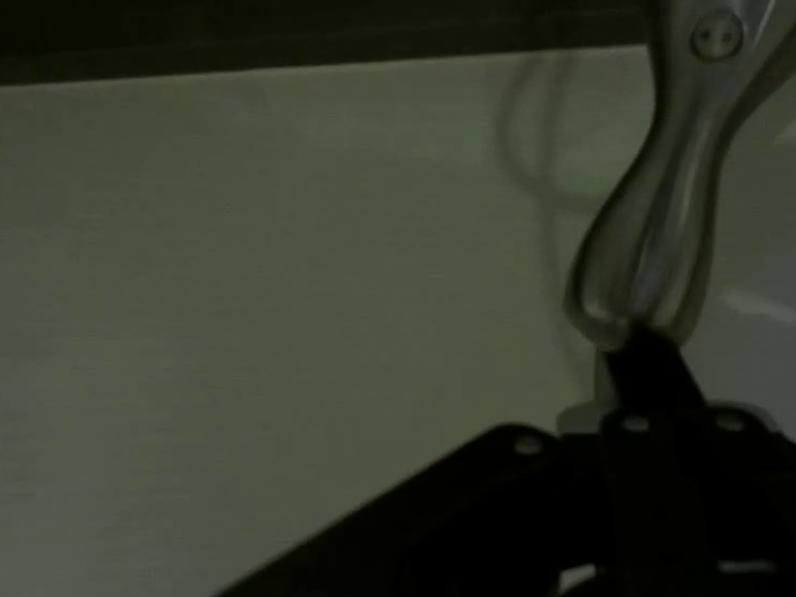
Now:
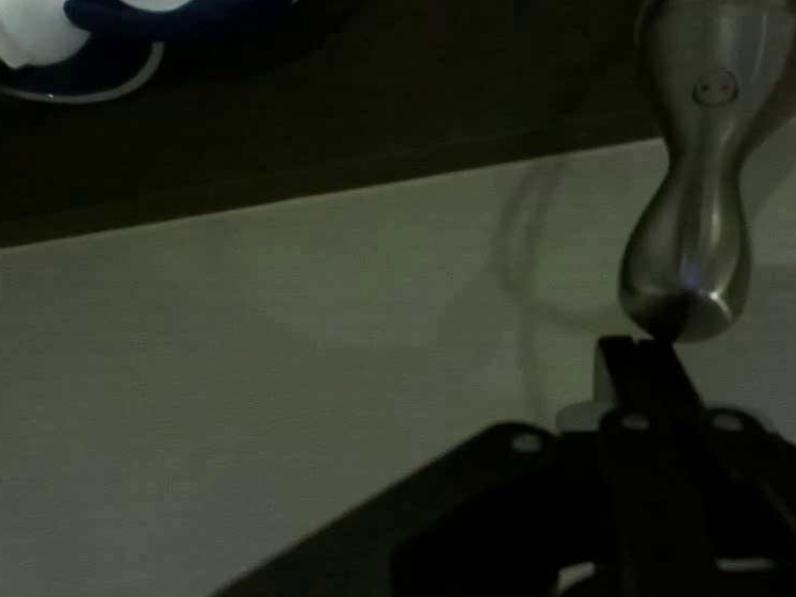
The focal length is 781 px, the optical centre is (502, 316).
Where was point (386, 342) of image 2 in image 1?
[353, 243]
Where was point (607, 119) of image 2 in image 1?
[616, 16]
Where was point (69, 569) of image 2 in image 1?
[27, 439]
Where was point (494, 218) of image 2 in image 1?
[481, 116]
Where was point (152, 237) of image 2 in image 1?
[116, 96]
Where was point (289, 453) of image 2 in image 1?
[247, 349]
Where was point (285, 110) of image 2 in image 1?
out of view
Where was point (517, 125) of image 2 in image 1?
[515, 12]
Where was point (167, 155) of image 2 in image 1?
[131, 4]
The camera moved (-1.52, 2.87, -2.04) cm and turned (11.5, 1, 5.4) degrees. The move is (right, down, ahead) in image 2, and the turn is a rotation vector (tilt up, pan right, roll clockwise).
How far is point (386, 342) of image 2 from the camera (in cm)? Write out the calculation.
Same point in image 1: (353, 243)
Lens distortion: small
With the camera's turn undone = (353, 243) rotated by (-11.5, -1, -5.4) degrees = (339, 415)
Parallax in y = 415 − 342 = 73 px
Pixels from centre = 415 − 316 = 99 px
Depth = (focal length × move down − pixels from centre × move ahead) / parallax = (781 × 2.87 − 99 × (-2.04)) / 73 = (2241.47 − (-201.96)) / 73 = 2443.43 / 73 = 33.5 cm
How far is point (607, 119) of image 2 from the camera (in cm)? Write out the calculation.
Same point in image 1: (616, 16)
Lens distortion: small
With the camera's turn undone = (616, 16) rotated by (-11.5, -1, -5.4) degrees = (576, 177)
Parallax in y = 177 − 119 = 58 px
Pixels from centre = 177 − 316 = -139 px
Depth = (focal length × move down − pixels from centre × move ahead) / parallax = (781 × 2.87 − (-139) × (-2.04)) / 58 = (2241.47 − 283.56) / 58 = 1957.91 / 58 = 33.8 cm
